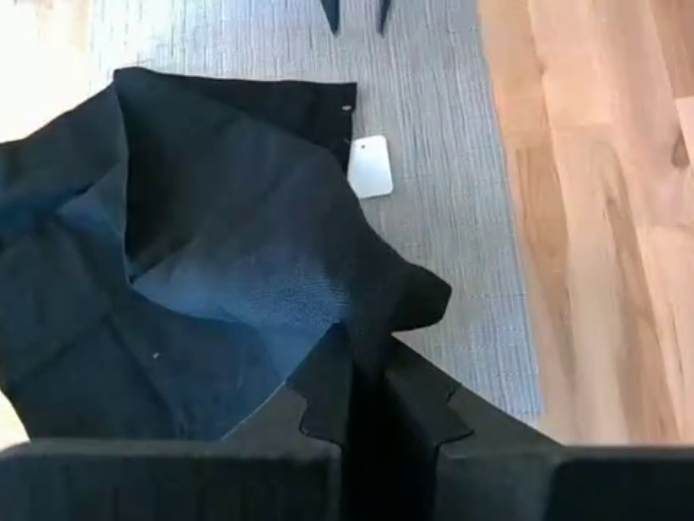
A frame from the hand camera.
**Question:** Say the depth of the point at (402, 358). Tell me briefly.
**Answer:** Maybe 8.7 centimetres.

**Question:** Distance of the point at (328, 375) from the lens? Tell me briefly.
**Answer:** Its depth is about 7.7 centimetres.

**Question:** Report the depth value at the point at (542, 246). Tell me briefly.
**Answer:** 35.5 centimetres.

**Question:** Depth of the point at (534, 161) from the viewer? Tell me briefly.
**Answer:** 37.1 centimetres.

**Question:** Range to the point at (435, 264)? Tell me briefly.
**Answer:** Looks like 35.7 centimetres.

